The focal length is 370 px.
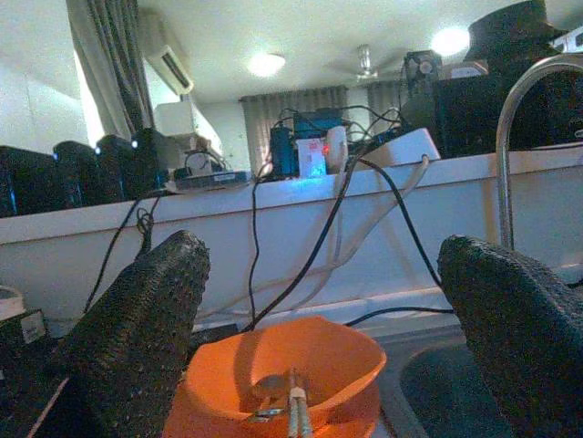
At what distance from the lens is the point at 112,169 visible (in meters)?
0.585

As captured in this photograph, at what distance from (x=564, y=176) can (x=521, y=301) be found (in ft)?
2.083

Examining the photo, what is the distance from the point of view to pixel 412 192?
0.556 meters

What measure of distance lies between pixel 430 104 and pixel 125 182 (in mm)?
549

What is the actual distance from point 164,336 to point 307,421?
0.214 meters

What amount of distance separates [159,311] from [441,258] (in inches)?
2.82

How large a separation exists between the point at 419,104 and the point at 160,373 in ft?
2.445

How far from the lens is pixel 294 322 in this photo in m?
0.460

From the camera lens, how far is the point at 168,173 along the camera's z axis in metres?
0.610

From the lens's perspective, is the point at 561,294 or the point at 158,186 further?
the point at 158,186

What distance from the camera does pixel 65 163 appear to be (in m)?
0.582

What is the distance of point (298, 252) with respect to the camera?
54.4 centimetres

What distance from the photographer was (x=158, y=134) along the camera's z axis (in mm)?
605

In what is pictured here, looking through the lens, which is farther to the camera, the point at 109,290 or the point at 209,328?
the point at 209,328

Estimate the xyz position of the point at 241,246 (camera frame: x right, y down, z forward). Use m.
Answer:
(-0.075, 0.041, 0.541)

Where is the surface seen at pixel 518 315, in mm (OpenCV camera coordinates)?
(42, 18, 67)

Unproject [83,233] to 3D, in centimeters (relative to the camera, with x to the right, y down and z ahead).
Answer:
(-30.6, 2.1, 53.7)

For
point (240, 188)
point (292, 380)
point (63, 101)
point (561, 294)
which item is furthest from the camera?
point (63, 101)

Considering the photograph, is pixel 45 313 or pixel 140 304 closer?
pixel 140 304

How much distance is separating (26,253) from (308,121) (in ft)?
1.537

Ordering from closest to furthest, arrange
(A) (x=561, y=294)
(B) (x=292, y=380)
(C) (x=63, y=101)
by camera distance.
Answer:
(A) (x=561, y=294) → (B) (x=292, y=380) → (C) (x=63, y=101)

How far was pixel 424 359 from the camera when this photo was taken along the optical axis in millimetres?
474

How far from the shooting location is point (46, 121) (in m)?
0.966
